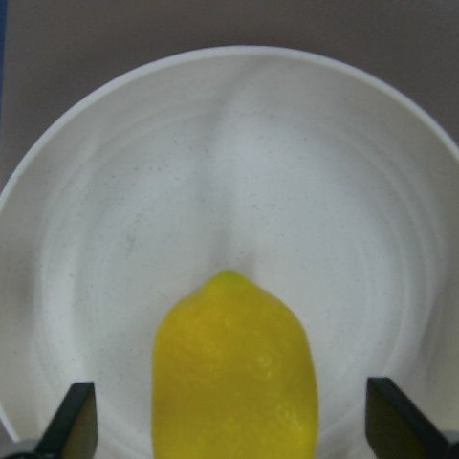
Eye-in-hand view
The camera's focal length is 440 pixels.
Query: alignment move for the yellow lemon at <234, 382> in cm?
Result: 0.1 centimetres right; 1.3 centimetres up
